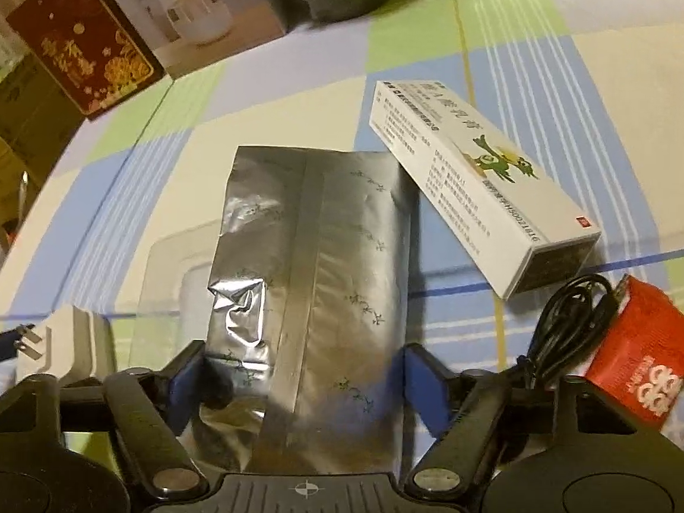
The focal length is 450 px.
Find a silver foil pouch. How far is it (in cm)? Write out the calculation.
Position in the image: (308, 280)
Edges: (213, 307), (405, 317)
Apparent size = sqrt((405 - 213)^2 + (317 - 307)^2) = 192 px
Real size ≈ 5.9 cm
Depth = focal length * real size / apparent size = 450 * 5.9 / 192 = 13.8 cm
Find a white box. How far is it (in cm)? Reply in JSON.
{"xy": [513, 218], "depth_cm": 13.3}
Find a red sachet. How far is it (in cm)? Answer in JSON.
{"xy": [651, 347], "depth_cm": 10.0}
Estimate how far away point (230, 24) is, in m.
0.36
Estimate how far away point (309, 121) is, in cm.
27.6
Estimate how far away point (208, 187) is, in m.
0.28
